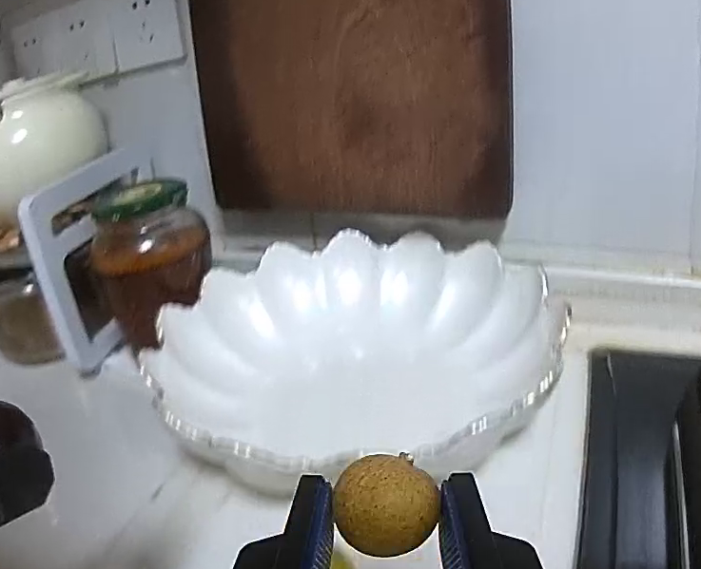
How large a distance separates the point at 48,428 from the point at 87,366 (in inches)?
2.70

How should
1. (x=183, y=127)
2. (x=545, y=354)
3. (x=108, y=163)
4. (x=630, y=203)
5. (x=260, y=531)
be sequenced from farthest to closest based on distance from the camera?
1. (x=183, y=127)
2. (x=108, y=163)
3. (x=630, y=203)
4. (x=545, y=354)
5. (x=260, y=531)

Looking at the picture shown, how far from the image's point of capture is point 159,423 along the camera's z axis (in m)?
0.413

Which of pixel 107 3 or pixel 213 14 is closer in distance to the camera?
pixel 213 14

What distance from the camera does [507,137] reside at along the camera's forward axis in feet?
1.349

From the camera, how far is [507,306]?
428 mm

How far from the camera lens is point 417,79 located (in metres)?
0.419

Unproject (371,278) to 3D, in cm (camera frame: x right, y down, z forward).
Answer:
(1.8, -0.5, 50.0)

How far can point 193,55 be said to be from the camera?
1.664 feet

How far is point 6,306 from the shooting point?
18.88 inches

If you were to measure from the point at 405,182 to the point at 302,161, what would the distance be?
9.0 centimetres

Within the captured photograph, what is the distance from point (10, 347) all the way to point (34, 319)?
0.055 m

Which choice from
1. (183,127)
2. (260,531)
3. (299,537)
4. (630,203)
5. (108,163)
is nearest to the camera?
(299,537)

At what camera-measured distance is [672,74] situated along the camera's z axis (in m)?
0.372

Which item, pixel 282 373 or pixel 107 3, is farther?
pixel 107 3

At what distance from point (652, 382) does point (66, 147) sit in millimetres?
521

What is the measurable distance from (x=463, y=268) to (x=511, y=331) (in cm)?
7.7

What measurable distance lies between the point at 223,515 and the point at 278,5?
1.234 ft

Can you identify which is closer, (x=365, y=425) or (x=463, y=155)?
(x=365, y=425)

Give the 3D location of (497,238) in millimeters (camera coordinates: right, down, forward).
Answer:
(124, -40, 486)

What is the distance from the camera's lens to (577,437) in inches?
13.63

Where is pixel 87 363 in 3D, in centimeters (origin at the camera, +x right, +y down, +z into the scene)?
(-22.8, 6.4, 46.7)

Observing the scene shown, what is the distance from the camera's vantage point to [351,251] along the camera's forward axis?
1.653ft
